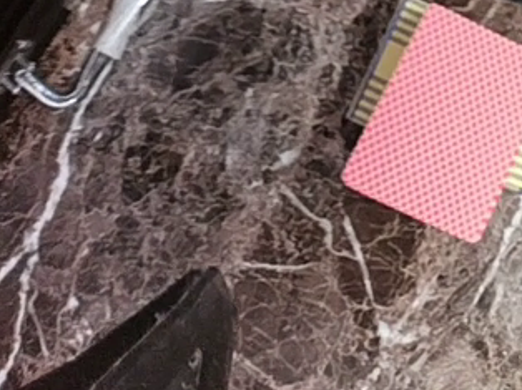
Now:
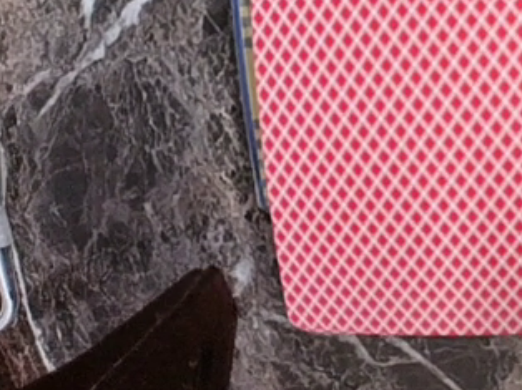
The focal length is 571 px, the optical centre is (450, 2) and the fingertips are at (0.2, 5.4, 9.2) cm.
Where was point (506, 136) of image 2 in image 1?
[493, 146]
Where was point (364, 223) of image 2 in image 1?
[409, 153]
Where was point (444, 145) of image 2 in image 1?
[468, 133]
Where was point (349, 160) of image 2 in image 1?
[421, 119]
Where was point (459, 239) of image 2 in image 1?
[448, 181]
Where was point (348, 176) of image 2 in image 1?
[416, 126]
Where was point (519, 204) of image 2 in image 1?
[483, 179]
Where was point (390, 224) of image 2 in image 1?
[421, 159]
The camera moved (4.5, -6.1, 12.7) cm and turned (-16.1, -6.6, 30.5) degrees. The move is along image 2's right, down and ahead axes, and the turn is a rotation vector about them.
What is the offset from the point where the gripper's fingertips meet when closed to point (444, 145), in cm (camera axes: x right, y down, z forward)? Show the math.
Match in image 1: (468, 133)
Lens distortion: small
Corrected for the turn = (468, 133) rotated by (16.1, 6.6, -30.5) degrees = (553, -66)
Shift in y = -66 - 145 = -211 px
Pixels from centre = -66 - 2 = -68 px
Depth = (focal length × move down - pixels from centre × move ahead) / shift = (571 × (-6.1) - (-68) × 12.7) / (-211) = (-3483.1 - (-863.6)) / (-211) = -2619.5 / (-211) = 12.4 cm
Right of the camera = (x - centre x) × depth / focal length = (444 - 450) × 12.4 / 571 = -0.1 cm
Down from the camera = (y - centre y) × depth / focal length = (145 - 2) × 12.4 / 571 = 3.1 cm
From the fingertips = (right, down, depth) - fingertips = (-0.1, 3.1, 12.4) - (0.2, 5.4, 9.2) = (-0.3, -2.3, 3.2) cm
Is that point where the fingertips would close? no
